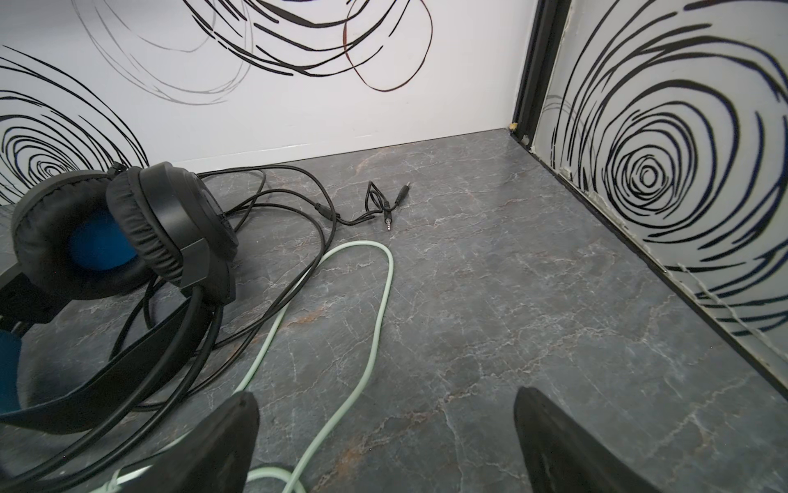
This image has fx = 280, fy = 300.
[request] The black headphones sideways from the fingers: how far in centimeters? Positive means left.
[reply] +18.1
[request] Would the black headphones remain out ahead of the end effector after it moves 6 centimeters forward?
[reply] Yep
